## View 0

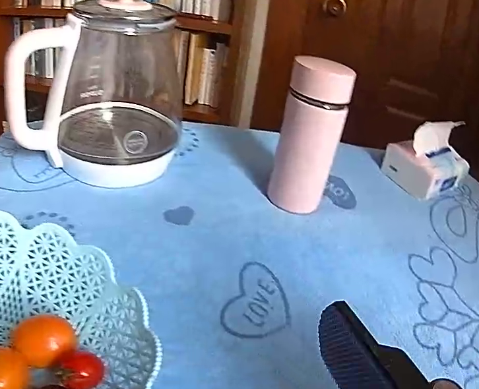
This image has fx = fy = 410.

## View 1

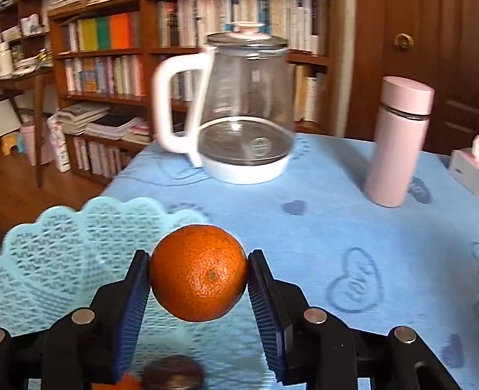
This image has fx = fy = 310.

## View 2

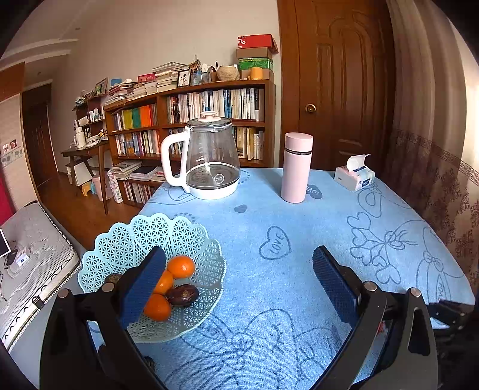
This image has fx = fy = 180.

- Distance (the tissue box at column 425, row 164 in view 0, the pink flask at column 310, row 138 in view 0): 224 millimetres.
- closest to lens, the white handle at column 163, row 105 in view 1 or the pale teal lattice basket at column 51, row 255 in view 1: The pale teal lattice basket.
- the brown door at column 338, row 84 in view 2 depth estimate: 920 millimetres.
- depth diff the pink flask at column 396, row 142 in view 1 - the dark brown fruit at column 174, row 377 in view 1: 177 millimetres.
